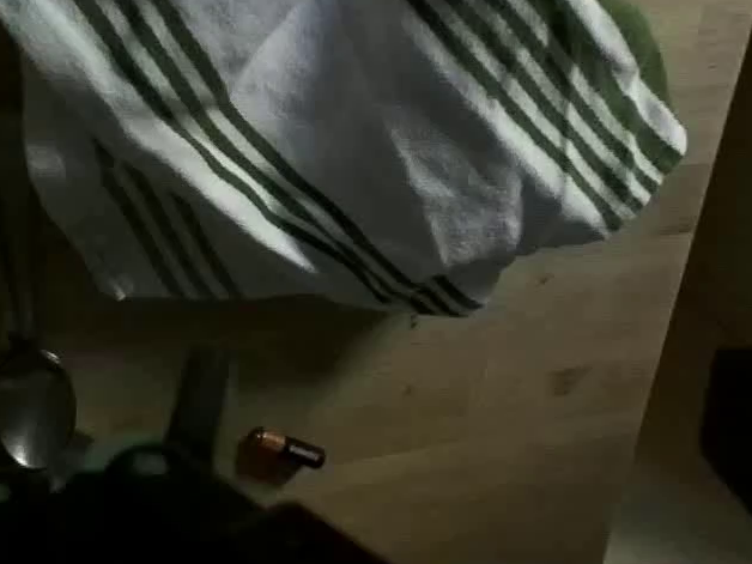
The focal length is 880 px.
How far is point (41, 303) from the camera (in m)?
0.447
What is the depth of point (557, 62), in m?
0.379
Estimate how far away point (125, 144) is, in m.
0.350
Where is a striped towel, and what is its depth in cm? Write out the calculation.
Position in the image: (346, 113)
Opposite edges: (25, 83), (662, 83)
Apparent size = 662 − 25 = 637 px
True size ≈ 28.4 cm
Distance = focal length × true size / apparent size = 880 × 28.4 / 637 = 39.2 cm
